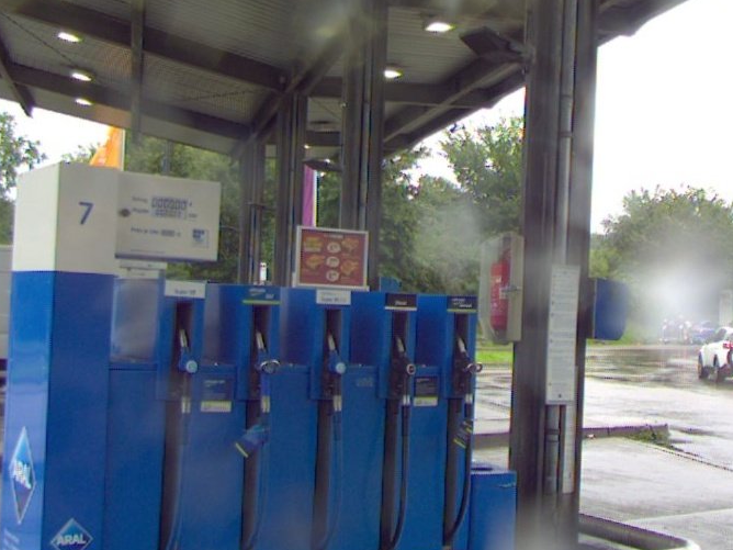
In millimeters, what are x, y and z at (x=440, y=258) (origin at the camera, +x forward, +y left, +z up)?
(58244, -3998, 854)

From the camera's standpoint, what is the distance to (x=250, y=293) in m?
5.10

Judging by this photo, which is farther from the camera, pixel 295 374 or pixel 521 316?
pixel 521 316

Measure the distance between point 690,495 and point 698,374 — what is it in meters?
21.8

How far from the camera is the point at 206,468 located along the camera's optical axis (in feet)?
16.3

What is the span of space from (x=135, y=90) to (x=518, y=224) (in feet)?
56.0

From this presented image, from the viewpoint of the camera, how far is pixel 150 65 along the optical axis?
19652 mm

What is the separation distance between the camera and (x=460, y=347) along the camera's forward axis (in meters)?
5.77

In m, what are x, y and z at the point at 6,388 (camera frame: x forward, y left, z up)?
(4.87, 1.63, -0.49)

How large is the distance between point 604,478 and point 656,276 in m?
70.6

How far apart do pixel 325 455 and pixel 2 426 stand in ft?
4.93

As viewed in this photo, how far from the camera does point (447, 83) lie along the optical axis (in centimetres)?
1874

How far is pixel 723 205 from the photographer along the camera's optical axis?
263 ft

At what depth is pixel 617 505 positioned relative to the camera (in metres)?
8.27

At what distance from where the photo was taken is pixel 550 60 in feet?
21.0

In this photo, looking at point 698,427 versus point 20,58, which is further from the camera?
point 20,58

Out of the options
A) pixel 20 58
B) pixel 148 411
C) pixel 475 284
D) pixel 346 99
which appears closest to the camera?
pixel 148 411

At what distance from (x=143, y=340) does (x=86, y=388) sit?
1.15 ft

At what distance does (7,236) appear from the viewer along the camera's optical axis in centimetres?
480

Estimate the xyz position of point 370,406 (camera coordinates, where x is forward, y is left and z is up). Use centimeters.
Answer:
(548, -2, -65)

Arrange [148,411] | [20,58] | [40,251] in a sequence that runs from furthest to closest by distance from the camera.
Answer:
[20,58], [148,411], [40,251]

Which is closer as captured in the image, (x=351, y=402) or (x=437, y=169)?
(x=351, y=402)

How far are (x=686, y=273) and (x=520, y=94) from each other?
74834 millimetres
